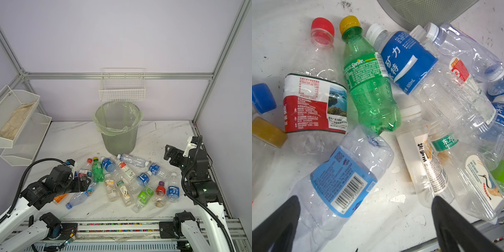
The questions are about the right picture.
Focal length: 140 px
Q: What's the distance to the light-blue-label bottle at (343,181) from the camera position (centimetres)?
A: 14.2cm
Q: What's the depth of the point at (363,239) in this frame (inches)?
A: 8.7in
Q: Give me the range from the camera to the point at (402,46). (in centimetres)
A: 20.1cm
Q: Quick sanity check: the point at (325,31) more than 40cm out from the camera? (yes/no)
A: no
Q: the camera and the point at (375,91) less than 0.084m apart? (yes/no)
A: no
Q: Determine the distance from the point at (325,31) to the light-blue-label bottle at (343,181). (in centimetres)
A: 18.4cm
